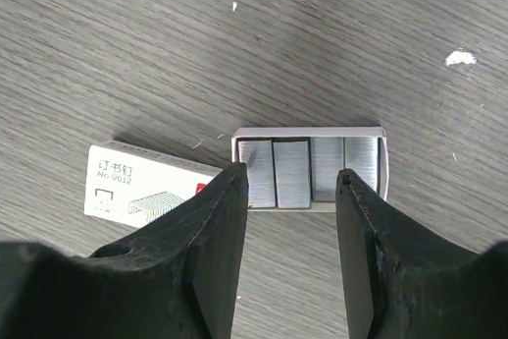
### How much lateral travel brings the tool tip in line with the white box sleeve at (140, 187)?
left 5.7 cm

